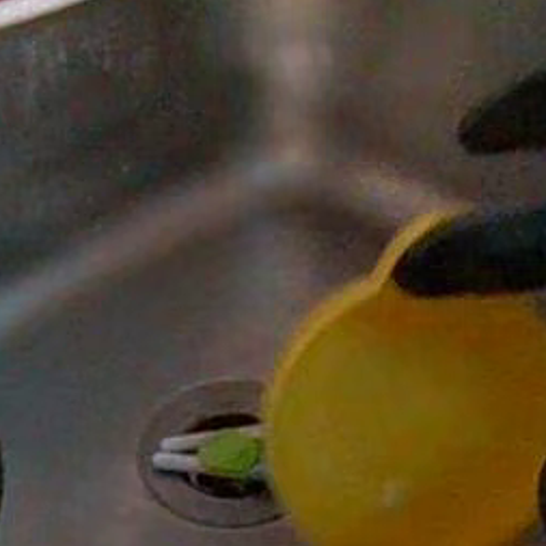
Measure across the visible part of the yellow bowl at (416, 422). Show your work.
Physical size ~ 10.8 cm
Edges: (299, 528), (538, 313)
Size in the image = sqrt((538 - 299)**2 + (528 - 313)**2) = 321 px
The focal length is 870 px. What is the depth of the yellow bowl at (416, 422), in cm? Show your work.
Depth = focal length * physical size / size in the image = 870 * 10.8 / 321 = 29.3 cm
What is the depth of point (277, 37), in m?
0.46
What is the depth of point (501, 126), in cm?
27.6
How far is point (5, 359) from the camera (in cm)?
42.7
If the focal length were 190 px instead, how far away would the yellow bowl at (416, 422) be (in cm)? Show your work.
Depth = focal length * physical size / size in the image = 190 * 10.8 / 321 = 6.4 cm
